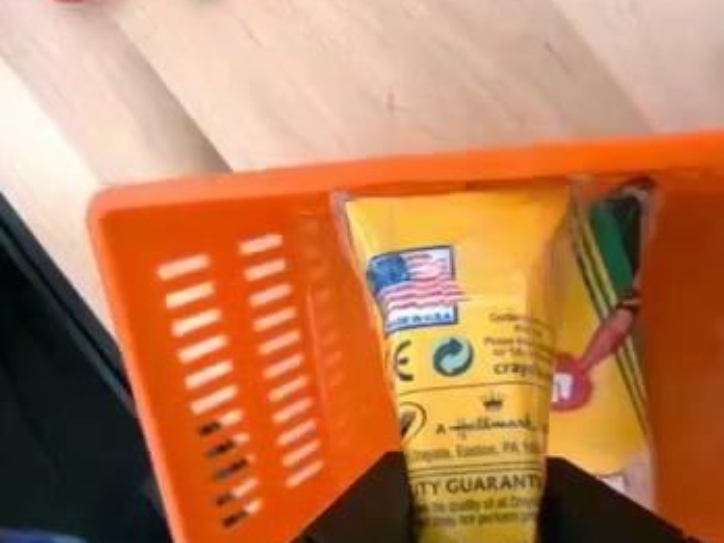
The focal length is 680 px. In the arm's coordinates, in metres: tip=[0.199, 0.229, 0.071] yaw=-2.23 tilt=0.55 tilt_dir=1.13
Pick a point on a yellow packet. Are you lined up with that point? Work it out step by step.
Yellow packet: at (473, 433)
Going straight down, the gripper lands at: (593, 330)
Error right in the picture ≈ 0.007 m, after correcting for the viewing angle (in raw pixels, the point is left of the landing spot)
Error up in the picture ≈ 0.018 m, after correcting for the viewing angle (in raw pixels, the point is below the landing spot)
Picture right, in the arm's axes = (cos(yaw), sin(yaw)) = (cos(-2.23), sin(-2.23)) = (-0.612, -0.790)
Picture up, in the arm's axes = (-sin(yaw), cos(yaw)) = (0.790, -0.612)
Move = error right × picture right + error up × picture up = 0.007 × (-0.612, -0.790) + 0.018 × (0.790, -0.612) = (0.010, -0.017) m
Goal = tip + move = (0.199, 0.229) + (0.010, -0.017) = (0.209, 0.212) m
Distance to move = √(0.010² + (-0.017)²) = 0.01972 m
Lined up (within 0.02 m)? 0.01972 < 0.02, so yes
